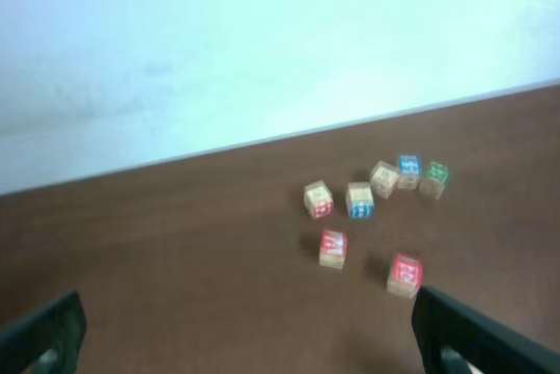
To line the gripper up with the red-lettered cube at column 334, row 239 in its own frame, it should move 10.6 centimetres right and 17.5 centimetres down.
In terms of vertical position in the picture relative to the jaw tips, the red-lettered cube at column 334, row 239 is further up.
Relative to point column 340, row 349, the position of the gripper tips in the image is higher.
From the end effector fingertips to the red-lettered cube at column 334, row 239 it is 35.1 centimetres.
